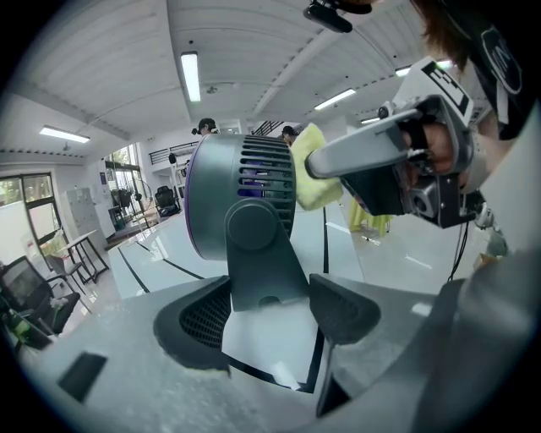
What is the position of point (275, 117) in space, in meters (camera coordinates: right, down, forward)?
(0.150, -3.071, 3.539)

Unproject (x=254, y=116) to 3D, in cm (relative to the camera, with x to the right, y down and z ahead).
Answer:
(-49.5, -292.7, 328.1)

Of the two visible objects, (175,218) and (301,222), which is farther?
(175,218)

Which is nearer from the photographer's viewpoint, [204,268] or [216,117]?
[204,268]

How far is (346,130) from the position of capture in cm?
378.6

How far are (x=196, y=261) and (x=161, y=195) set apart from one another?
3799 mm

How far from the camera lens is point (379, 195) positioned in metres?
0.106

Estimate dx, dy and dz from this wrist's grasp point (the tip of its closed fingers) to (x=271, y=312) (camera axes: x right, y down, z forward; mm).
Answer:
(-7, 52, 6)

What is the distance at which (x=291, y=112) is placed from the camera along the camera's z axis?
354.4cm

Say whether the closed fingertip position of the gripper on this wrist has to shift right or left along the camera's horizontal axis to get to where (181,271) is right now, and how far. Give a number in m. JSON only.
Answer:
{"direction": "left", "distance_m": 0.171}

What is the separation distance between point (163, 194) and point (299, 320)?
4.015m

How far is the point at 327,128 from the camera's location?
4.291 metres

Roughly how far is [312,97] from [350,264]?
4214 mm

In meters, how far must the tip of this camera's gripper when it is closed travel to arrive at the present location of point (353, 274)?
0.111

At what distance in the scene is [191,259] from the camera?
0.754ft

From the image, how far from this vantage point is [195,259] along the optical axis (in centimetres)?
22.9

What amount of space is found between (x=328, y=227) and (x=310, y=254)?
3.98 inches

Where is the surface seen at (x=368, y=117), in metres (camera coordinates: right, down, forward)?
(3.864, -3.820, 3.581)

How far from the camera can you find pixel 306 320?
0.102 meters

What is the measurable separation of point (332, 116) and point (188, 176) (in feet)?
18.869

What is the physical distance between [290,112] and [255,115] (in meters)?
1.215

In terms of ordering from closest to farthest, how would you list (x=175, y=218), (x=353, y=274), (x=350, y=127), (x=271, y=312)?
1. (x=271, y=312)
2. (x=353, y=274)
3. (x=175, y=218)
4. (x=350, y=127)

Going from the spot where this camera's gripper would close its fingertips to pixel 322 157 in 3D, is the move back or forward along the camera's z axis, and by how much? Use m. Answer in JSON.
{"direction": "back", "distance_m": 0.026}

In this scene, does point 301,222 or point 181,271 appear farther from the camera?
point 301,222

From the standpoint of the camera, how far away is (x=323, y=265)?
0.169 m

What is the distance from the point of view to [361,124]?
12.685 ft

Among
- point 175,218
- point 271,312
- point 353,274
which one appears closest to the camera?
point 271,312
